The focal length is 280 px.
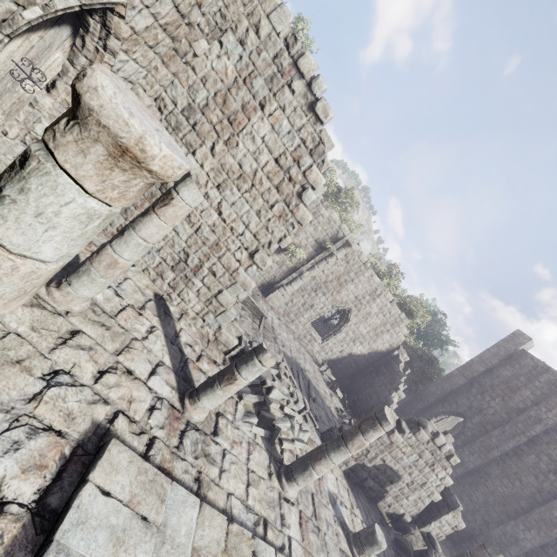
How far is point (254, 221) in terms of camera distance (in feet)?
25.5

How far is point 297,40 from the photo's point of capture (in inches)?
259

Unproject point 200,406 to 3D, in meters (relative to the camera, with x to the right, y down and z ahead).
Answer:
(-1.68, 2.77, 6.02)

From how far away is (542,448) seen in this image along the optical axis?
1848cm

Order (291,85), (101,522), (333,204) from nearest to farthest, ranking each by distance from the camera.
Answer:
(101,522) < (291,85) < (333,204)

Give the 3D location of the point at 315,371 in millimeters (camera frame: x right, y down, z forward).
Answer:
(2355, 5902, 17734)

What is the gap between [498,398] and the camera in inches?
846

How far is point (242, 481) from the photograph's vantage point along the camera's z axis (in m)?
6.12

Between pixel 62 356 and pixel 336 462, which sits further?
pixel 336 462

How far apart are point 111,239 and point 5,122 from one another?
10.3ft

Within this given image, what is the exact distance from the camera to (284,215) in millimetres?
7758

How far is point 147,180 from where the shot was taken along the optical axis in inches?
57.7

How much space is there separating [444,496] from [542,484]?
11.0 metres

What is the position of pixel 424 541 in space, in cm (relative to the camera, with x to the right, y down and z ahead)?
(603, 1089, 1152)

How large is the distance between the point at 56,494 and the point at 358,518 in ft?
33.5

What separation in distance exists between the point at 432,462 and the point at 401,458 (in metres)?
1.44

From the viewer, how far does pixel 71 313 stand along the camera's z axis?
5.17 metres

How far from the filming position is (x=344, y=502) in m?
9.59

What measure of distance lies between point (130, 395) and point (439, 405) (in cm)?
2595

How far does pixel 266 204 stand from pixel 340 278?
12.3 metres

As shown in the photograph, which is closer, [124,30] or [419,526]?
[124,30]

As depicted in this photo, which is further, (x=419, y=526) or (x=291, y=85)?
(x=419, y=526)

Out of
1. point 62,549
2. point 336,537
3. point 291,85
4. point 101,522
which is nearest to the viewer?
point 62,549
